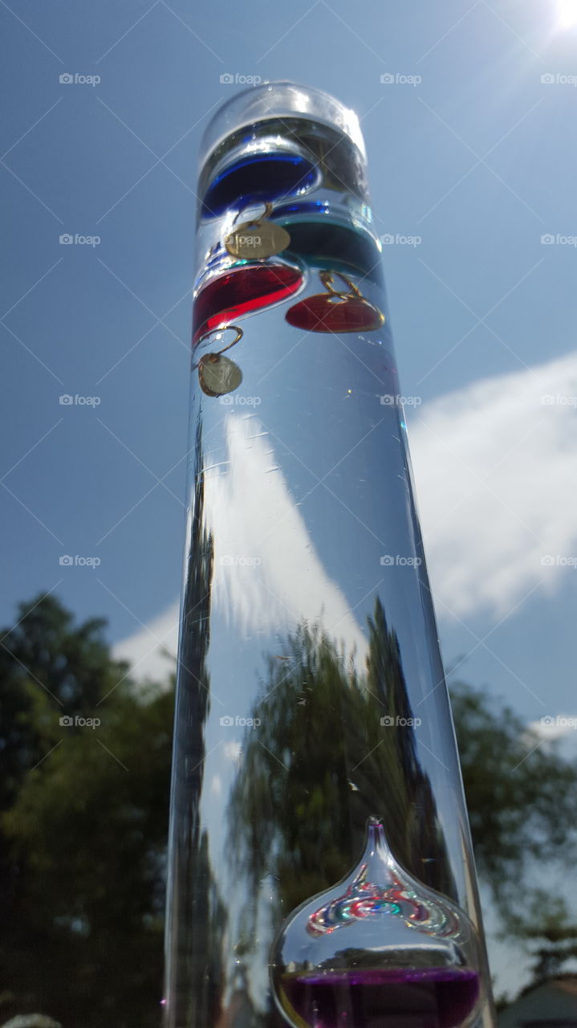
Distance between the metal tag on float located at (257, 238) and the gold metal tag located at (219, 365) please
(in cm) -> 3.2 centimetres
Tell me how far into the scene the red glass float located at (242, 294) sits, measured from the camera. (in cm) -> 21.4 centimetres
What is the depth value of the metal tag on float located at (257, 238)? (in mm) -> 217 millimetres
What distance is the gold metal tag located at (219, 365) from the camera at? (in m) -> 0.209 metres
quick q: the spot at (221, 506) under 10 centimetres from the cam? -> no
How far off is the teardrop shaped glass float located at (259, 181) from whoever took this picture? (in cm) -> 22.9 centimetres
